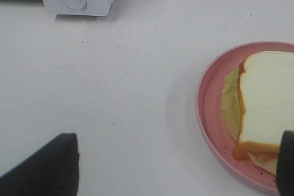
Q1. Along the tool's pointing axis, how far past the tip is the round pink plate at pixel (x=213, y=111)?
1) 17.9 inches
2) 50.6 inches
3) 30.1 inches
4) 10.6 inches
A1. 4

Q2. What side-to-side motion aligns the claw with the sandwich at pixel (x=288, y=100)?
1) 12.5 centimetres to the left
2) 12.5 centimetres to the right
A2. 2

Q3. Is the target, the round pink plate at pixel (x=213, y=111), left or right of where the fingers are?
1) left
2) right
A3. 2

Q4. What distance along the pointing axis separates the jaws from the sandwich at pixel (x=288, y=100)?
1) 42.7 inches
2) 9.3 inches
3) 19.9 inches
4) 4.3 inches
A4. 2

